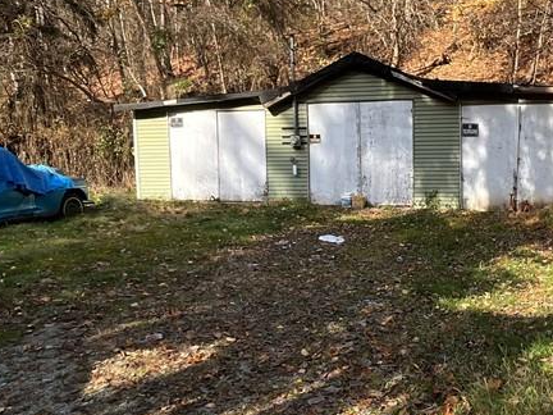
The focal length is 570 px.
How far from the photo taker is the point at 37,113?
60.6ft

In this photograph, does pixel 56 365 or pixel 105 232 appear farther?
pixel 105 232

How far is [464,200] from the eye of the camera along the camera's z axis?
11.9 m

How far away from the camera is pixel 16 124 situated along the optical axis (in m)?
18.7

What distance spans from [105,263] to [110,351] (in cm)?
332

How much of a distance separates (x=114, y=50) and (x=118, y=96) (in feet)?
5.61

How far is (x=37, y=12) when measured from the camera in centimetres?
1829

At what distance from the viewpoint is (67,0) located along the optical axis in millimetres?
18906

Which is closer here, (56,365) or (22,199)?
(56,365)

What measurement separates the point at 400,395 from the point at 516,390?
32.3 inches

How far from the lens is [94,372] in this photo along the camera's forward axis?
484 centimetres

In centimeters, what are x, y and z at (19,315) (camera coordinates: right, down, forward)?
(-247, 109, 636)

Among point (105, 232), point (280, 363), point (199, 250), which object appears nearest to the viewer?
point (280, 363)

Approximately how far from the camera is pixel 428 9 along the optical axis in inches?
877

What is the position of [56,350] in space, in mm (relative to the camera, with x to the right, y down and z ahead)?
(-1794, 1223, 5347)

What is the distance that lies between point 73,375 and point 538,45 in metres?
15.4

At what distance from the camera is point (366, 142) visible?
12722 millimetres

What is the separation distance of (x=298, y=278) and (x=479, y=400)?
374 centimetres

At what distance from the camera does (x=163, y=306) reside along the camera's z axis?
6.37 metres

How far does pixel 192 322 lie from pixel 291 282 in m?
1.61

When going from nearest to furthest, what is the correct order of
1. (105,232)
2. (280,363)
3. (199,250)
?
(280,363), (199,250), (105,232)

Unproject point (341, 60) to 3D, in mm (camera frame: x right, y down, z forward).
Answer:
(1500, -3204, 12364)
